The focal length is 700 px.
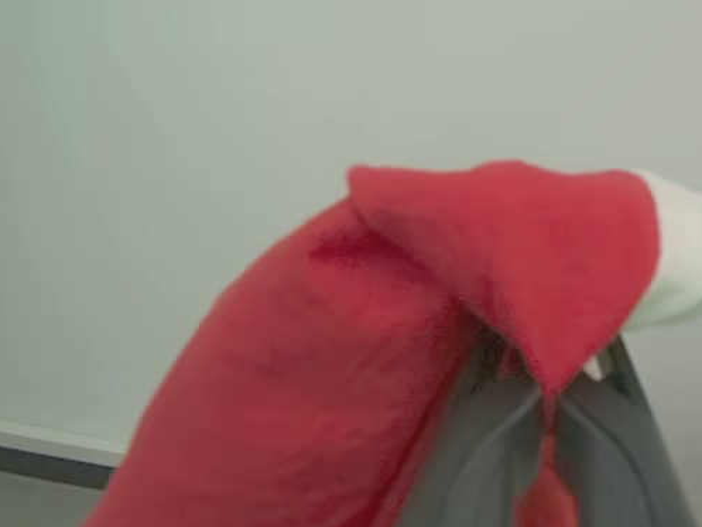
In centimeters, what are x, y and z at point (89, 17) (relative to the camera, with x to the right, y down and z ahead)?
(-20.3, -19.8, 62.2)

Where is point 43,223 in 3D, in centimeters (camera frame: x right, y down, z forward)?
(-27.0, -3.7, 72.4)

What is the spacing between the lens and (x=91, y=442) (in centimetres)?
82.5

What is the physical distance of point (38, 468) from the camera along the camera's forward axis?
859 millimetres

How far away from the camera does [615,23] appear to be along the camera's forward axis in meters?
0.475

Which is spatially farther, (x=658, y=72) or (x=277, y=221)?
(x=277, y=221)

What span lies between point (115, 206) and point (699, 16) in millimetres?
524

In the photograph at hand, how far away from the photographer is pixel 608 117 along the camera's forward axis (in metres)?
0.505

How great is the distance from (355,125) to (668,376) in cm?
35.1

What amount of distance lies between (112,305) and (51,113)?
183 mm

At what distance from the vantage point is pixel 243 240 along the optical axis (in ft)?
2.165

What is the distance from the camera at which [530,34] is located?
50.1 centimetres

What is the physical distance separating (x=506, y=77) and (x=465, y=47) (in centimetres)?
3.8

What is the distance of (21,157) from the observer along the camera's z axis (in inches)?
27.60

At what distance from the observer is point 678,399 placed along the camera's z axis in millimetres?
581

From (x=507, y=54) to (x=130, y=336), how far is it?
18.04 inches

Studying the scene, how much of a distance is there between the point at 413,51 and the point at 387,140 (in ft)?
0.249

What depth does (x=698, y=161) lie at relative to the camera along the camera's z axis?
49.3 centimetres

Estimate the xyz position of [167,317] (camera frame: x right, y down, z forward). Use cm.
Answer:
(-16.6, 5.0, 72.4)
